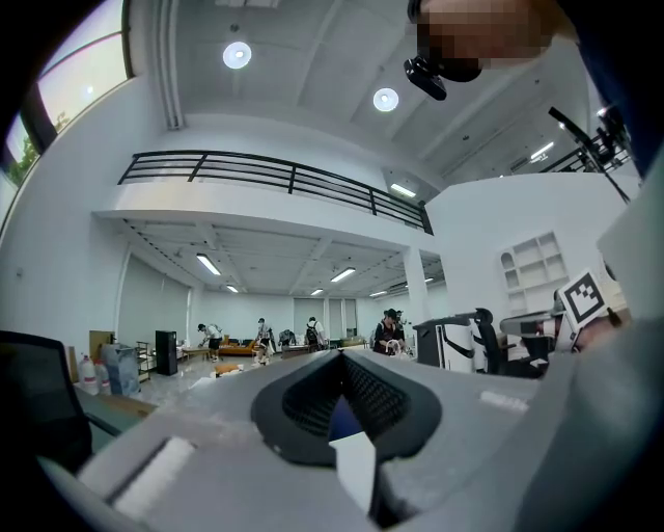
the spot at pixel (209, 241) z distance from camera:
2.06 m.
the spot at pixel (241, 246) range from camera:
2.71 m.
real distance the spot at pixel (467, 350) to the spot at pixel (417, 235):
2.08 m.
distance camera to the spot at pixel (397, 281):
5.62 m.
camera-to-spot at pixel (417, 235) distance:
2.70 m.
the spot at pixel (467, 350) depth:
1.32 m.
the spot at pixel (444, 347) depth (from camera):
1.50 m.
